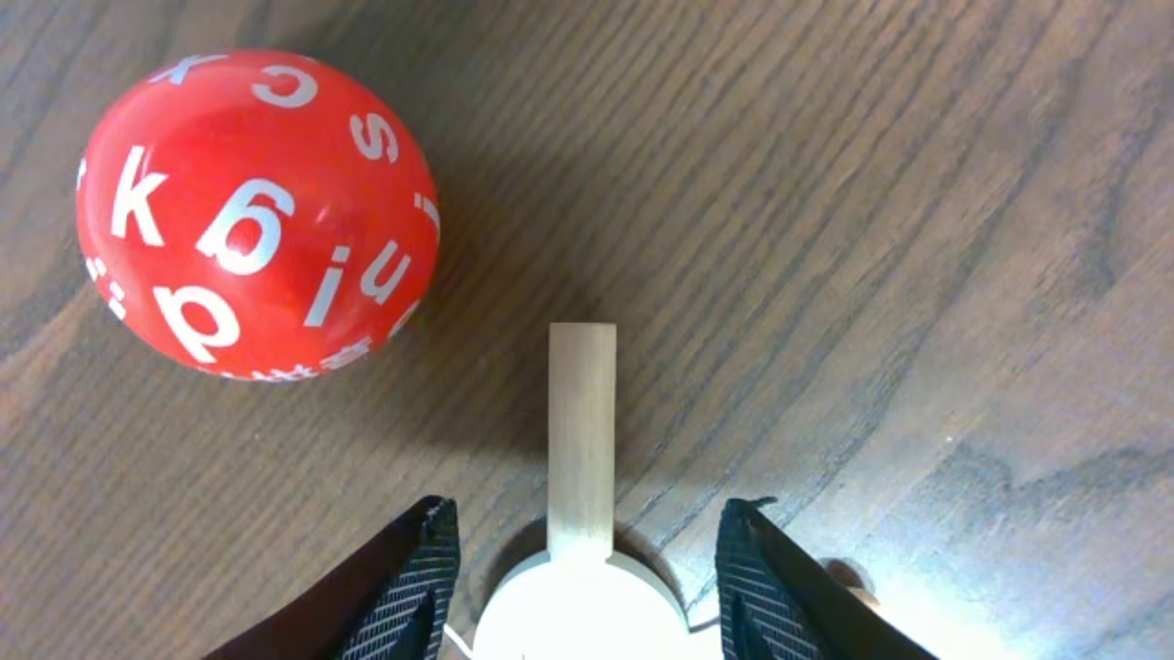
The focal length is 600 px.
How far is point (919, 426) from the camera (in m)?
0.133
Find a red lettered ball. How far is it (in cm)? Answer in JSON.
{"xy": [259, 220], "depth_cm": 9.2}
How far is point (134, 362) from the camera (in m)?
0.161
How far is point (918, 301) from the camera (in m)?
0.133
